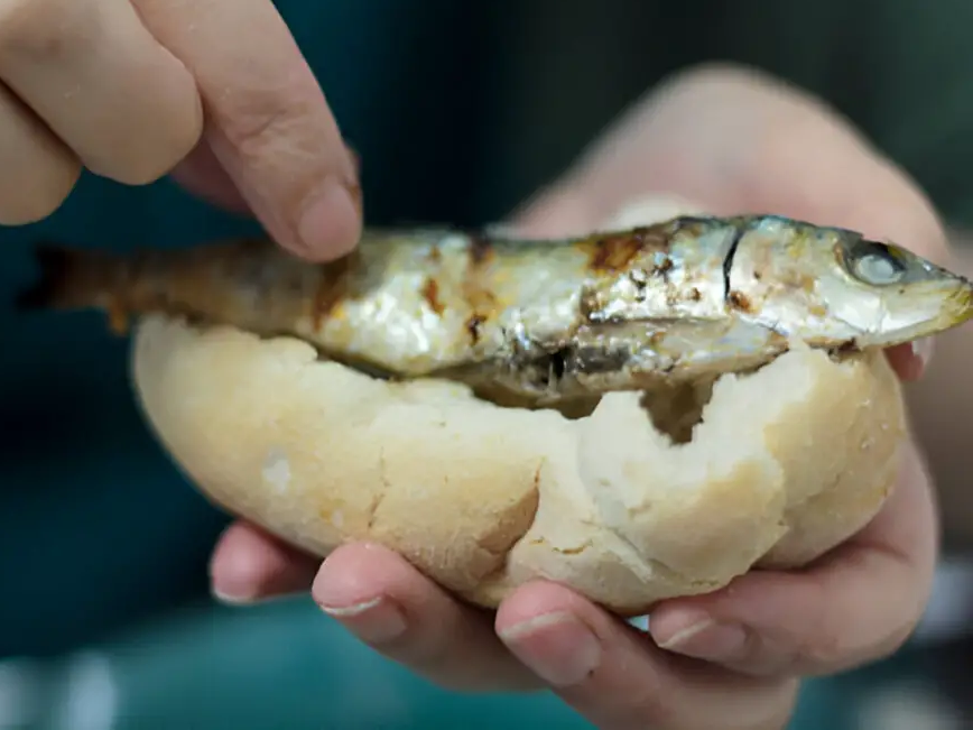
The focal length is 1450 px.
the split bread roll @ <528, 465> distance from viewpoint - 9.3 in
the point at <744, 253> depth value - 9.4 in
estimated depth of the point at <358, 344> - 10.3 in
